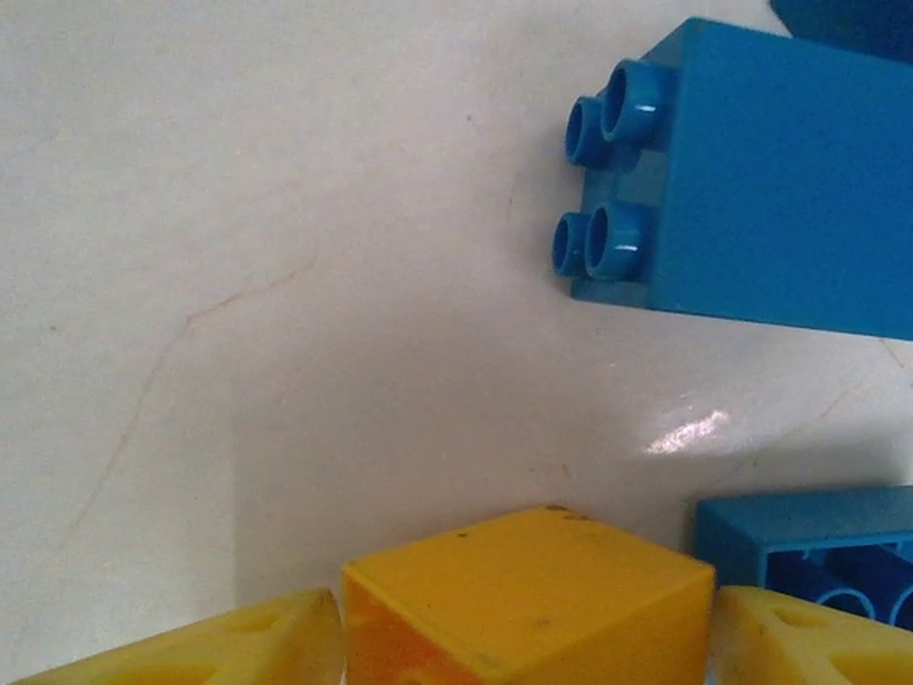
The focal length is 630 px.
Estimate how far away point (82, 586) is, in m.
0.093
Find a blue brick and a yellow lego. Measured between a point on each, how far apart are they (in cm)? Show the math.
Blue brick: at (773, 176), depth ≈ 7.1 cm
Yellow lego: at (526, 642), depth ≈ 6.8 cm
Difference in the image plane ≈ 5.9 cm
Depth difference = 7.1 − 6.8 = 0.3 cm
Distance = √(difference in the image plane² + depth difference²) = √(5.9² + 0.3²) = 5.9 cm
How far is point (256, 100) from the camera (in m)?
0.087
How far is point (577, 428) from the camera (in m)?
0.105
